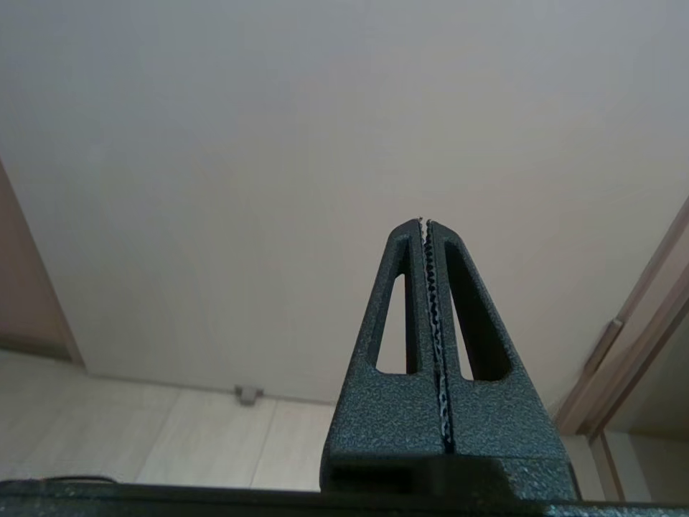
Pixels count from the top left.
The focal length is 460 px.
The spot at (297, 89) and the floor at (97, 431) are 0.722 meters apart.
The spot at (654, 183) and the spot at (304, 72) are 0.468 meters apart.
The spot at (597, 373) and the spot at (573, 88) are 0.515 meters apart.
